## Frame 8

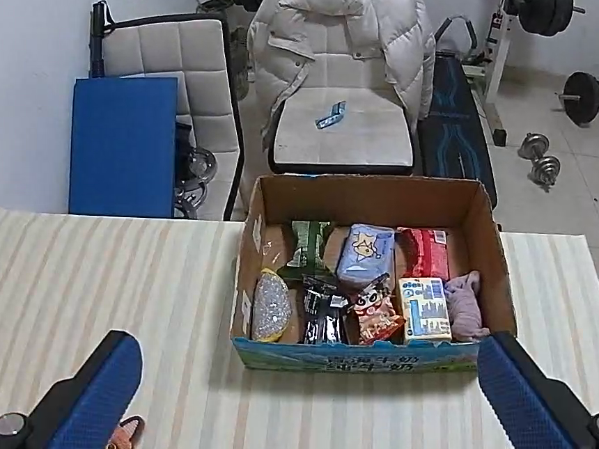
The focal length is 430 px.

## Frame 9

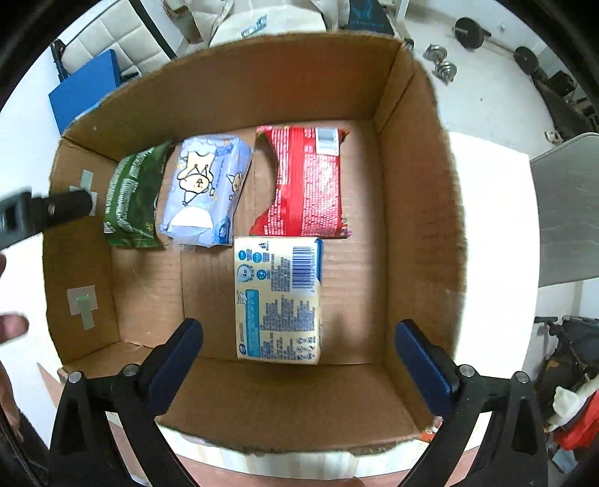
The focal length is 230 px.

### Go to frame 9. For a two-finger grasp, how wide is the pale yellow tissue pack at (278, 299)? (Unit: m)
about 0.066 m

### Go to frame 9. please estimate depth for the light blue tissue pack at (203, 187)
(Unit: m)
about 0.188 m

